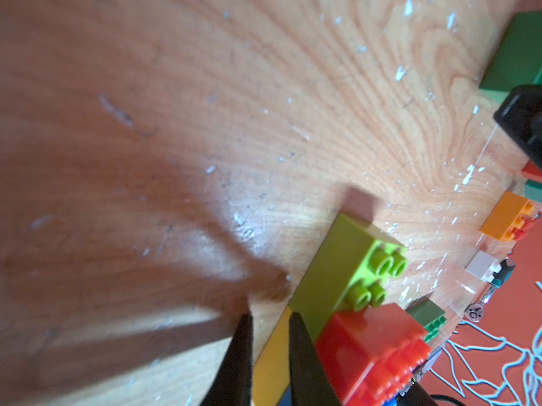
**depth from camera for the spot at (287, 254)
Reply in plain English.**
The spot at (287, 254) sits about 91 mm away.

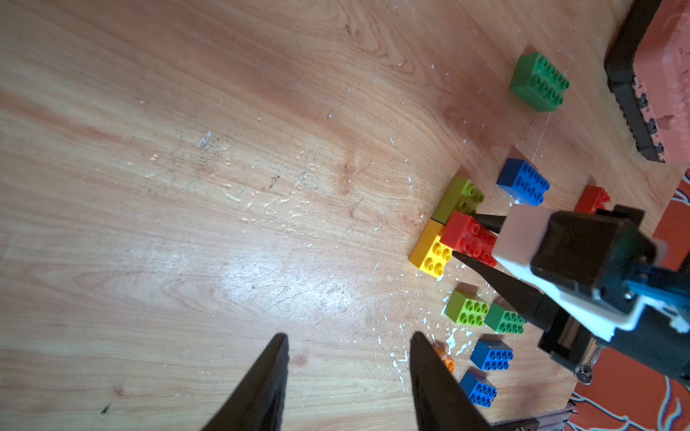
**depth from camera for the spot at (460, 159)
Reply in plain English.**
The spot at (460, 159) sits about 256 mm away.

